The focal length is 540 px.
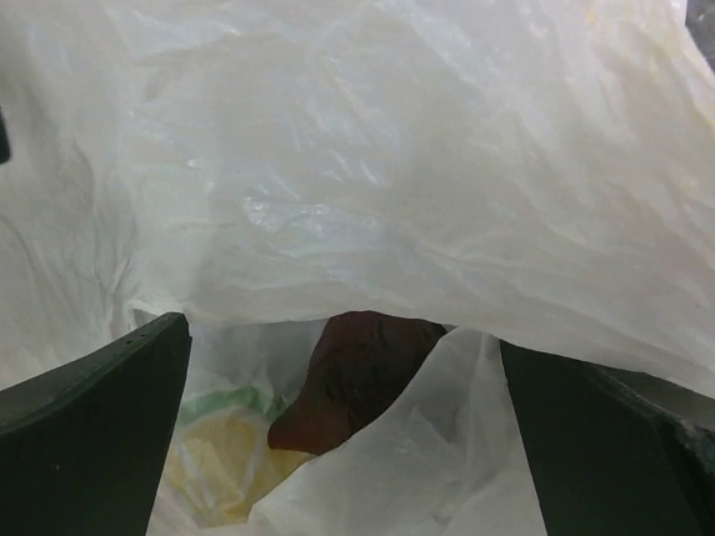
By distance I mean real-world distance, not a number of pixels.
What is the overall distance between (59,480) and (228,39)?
0.407 ft

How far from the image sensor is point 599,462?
9.3 cm

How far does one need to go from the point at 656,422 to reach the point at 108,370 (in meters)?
0.092

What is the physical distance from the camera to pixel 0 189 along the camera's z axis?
16.5 centimetres

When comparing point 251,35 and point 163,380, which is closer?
point 163,380

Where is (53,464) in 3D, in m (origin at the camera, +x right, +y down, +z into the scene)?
(-0.046, 0.030, 0.081)

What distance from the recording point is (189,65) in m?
0.158

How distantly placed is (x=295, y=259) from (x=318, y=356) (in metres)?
0.035

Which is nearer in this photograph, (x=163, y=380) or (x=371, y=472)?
(x=163, y=380)

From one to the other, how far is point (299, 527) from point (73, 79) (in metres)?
0.149

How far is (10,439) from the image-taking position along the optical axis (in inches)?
2.81

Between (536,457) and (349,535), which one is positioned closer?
(536,457)

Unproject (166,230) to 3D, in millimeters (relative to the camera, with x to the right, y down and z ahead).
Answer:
(-57, -11, 159)

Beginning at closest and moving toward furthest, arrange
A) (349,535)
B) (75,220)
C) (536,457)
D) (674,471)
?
(674,471), (536,457), (349,535), (75,220)

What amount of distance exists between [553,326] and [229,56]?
0.381 ft

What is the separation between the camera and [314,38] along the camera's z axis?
151 mm

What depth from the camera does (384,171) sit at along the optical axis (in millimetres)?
144

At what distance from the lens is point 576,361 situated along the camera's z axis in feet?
0.347

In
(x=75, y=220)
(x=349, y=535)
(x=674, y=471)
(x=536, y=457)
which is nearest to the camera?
(x=674, y=471)

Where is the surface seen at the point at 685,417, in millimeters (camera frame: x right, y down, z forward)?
(46, 21, 77)

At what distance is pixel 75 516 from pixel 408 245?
9.3 cm

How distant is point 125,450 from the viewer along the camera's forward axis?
0.353 ft

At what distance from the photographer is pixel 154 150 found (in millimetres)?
160
